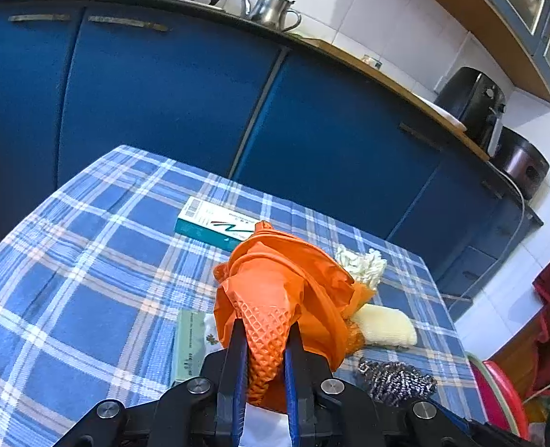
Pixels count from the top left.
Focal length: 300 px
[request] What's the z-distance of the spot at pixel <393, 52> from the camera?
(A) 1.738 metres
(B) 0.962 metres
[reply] (B)
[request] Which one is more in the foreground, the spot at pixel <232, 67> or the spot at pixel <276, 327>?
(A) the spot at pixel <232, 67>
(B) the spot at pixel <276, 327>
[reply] (B)
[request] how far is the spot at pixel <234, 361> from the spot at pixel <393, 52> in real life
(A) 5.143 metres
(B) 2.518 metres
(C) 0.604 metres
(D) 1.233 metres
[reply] (D)
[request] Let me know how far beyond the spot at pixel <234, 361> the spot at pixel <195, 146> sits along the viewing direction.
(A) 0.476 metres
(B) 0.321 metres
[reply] (A)
